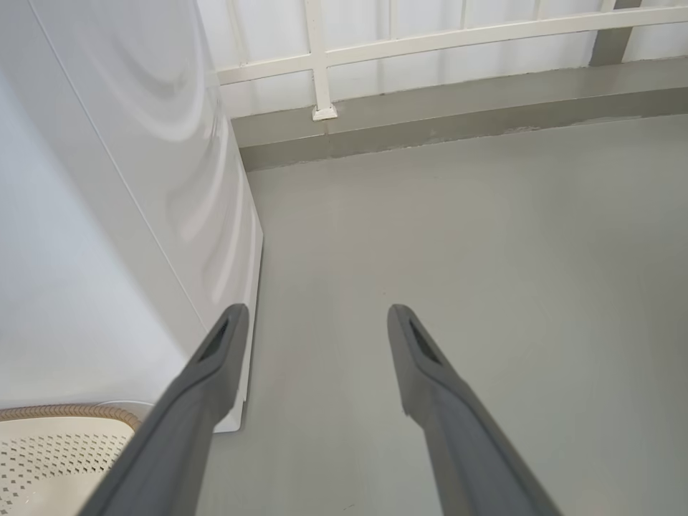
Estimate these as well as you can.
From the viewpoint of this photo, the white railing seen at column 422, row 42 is 891 millimetres away.
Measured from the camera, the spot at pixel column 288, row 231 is 738 millimetres away.
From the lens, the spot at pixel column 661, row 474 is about 378 millimetres away.
